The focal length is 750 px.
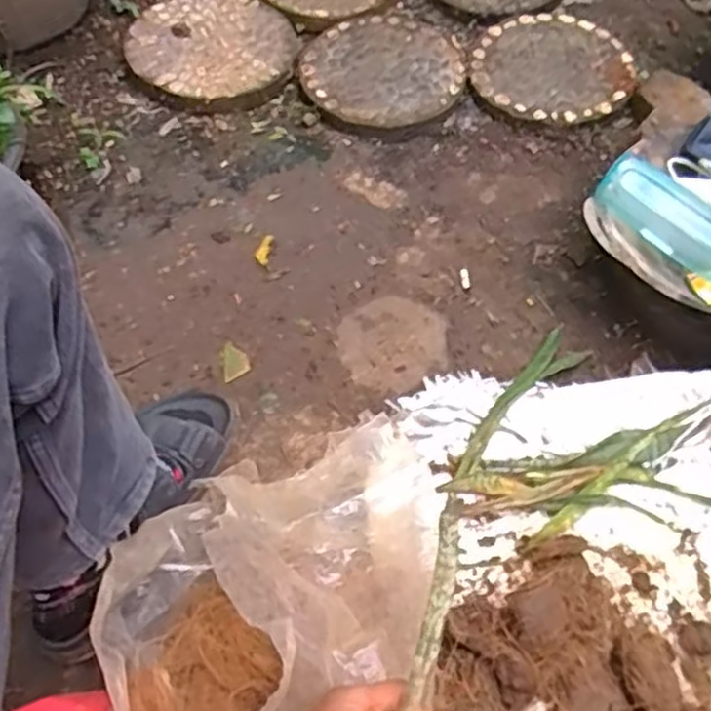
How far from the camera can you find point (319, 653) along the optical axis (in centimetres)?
51.3

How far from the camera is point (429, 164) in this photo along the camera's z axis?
103.0cm

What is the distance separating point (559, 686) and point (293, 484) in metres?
0.30

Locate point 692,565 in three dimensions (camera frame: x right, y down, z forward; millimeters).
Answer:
(332, 205, 746)

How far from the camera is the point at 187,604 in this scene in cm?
66.4

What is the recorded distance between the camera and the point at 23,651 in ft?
2.30

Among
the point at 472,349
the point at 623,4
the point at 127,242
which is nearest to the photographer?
the point at 472,349

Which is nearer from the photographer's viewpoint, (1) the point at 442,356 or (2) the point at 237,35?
(1) the point at 442,356

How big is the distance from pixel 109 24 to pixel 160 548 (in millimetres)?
842

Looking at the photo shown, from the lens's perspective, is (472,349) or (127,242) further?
(127,242)

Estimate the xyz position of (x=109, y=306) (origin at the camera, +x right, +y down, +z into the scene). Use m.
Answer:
(-0.292, -0.059, 0.900)

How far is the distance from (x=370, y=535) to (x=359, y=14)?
840mm

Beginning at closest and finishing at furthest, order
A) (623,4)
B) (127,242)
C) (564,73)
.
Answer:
(127,242), (564,73), (623,4)

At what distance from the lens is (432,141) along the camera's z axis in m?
1.04

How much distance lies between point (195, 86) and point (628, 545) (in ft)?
2.67

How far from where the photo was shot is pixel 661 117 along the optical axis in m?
0.98

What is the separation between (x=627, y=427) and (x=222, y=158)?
630 millimetres

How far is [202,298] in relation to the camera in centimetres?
91.8

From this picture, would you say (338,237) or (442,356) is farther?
(338,237)

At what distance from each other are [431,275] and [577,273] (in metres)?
0.18

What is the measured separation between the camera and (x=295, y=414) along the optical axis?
82.6 centimetres

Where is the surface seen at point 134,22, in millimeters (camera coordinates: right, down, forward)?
(-336, -504, 1114)

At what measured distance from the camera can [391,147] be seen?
1.04 meters
